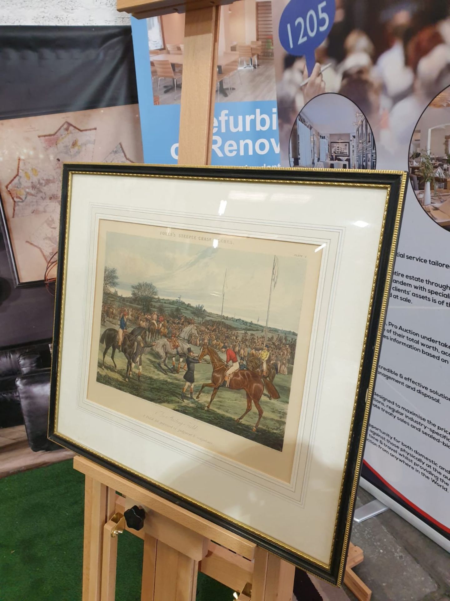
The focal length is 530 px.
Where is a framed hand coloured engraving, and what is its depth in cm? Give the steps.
Pixel: (226, 341)
Edge pixels: (175, 166), (295, 563)
Apparent size = sqrt((295 - 175)^2 + (563 - 166)^2) = 415 px
Actual size: about 78.3 cm
Distance from the camera = focal length * actual size / apparent size = 530 * 78.3 / 415 = 100.0 cm
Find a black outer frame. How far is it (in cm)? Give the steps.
Pixel: (369, 341)
Edge pixels: (237, 169), (270, 551)
Apparent size = sqrt((270 - 237)^2 + (551 - 169)^2) = 383 px
Actual size: about 65.2 cm
Distance from the camera = focal length * actual size / apparent size = 530 * 65.2 / 383 = 90.2 cm
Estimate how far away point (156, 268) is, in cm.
109.4
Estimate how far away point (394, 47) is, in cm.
138.6
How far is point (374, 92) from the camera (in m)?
1.451
